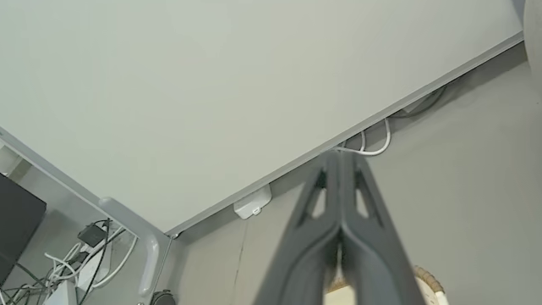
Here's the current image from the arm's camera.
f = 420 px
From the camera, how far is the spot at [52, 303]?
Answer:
about 1361 mm
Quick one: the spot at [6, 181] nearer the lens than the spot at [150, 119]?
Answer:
no
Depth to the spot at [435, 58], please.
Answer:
about 739 mm
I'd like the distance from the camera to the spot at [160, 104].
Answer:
about 842 mm
